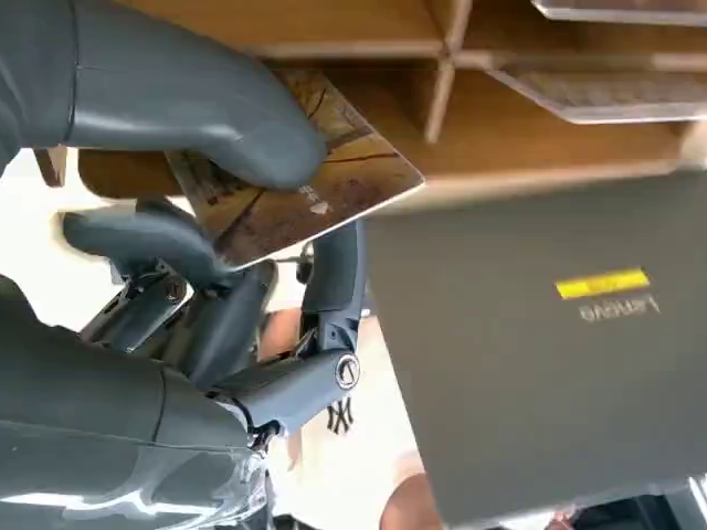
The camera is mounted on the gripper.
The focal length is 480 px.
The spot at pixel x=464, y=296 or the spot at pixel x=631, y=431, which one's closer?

The spot at pixel x=631, y=431, it seems.

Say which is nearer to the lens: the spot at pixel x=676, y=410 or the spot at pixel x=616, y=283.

the spot at pixel x=676, y=410

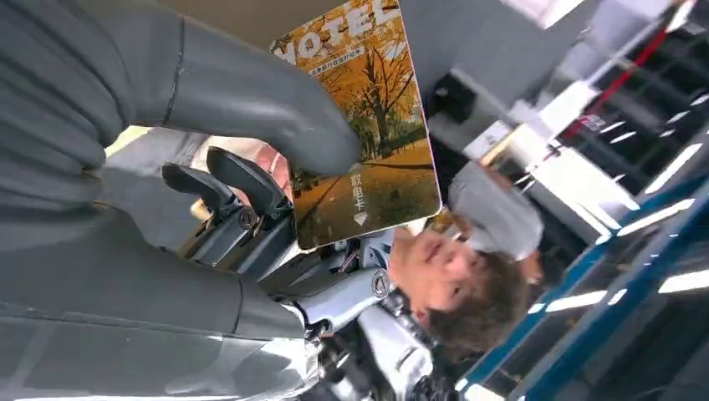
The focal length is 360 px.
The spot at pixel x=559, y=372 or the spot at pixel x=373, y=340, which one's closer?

The spot at pixel x=373, y=340, it seems.

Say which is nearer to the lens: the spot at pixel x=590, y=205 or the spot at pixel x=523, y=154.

the spot at pixel x=523, y=154

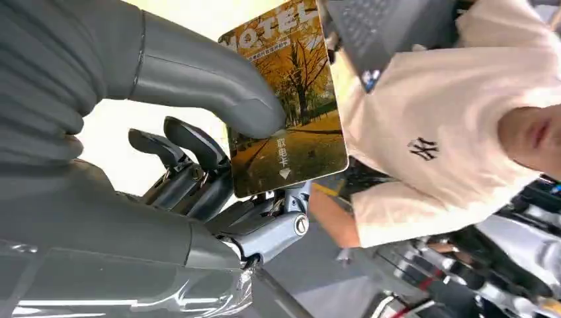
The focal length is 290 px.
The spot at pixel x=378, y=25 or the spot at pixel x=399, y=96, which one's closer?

The spot at pixel x=378, y=25, it seems.

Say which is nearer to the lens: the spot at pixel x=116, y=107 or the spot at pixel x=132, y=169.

the spot at pixel x=116, y=107

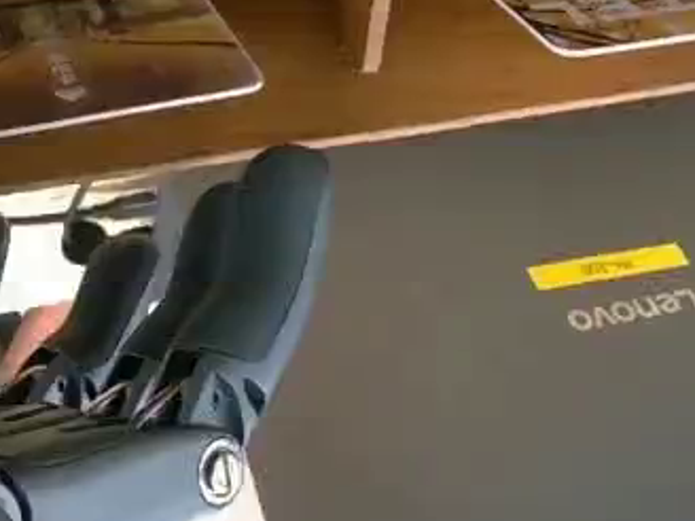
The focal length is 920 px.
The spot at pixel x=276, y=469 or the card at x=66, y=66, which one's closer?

The card at x=66, y=66, it seems.

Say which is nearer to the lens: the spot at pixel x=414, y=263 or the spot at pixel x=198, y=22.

the spot at pixel x=198, y=22

